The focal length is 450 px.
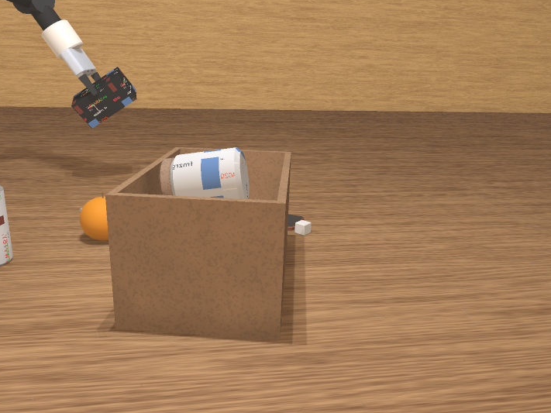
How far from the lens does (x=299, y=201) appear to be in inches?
42.85

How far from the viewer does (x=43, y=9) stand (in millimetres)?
996

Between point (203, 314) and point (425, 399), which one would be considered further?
point (203, 314)

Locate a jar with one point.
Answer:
(206, 174)

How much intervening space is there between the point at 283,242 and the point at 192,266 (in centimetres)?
10.8

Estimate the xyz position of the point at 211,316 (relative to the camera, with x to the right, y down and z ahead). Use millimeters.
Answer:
(-75, 130, 537)

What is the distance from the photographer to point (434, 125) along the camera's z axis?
2.557m

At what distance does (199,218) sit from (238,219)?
0.043 m

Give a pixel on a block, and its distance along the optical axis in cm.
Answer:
(302,227), 86.8 cm

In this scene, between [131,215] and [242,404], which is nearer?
[242,404]

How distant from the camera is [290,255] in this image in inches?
30.76

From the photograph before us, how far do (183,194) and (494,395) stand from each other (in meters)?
0.416

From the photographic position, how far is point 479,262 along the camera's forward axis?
2.572ft

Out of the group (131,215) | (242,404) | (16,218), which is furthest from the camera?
(16,218)

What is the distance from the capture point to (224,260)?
51.5cm

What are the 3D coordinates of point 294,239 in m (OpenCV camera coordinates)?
(0.036, 0.061, 0.854)

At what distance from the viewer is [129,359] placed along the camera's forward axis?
49.7 cm

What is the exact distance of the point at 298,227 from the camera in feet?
2.867

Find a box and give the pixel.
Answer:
(105, 99)

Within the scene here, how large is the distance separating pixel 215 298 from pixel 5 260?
391 mm
